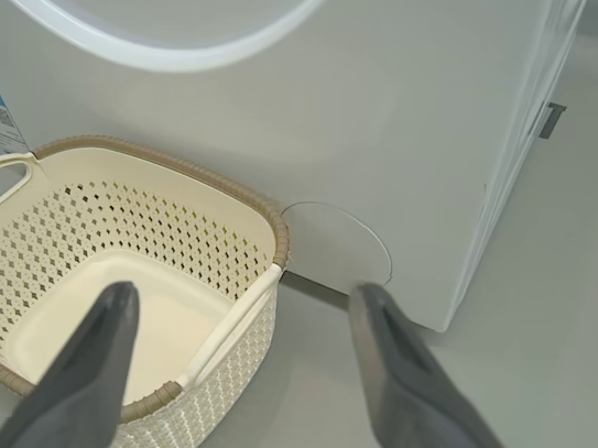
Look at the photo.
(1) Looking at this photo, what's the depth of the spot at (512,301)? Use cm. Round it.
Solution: approx. 57 centimeters
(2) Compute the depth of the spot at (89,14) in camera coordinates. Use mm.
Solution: approx. 466 millimeters
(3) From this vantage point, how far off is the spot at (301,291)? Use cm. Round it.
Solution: approx. 58 centimeters
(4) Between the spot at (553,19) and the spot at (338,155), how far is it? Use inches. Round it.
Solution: approx. 6 inches
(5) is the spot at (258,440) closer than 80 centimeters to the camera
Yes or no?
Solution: yes
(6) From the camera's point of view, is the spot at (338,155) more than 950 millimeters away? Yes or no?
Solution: no
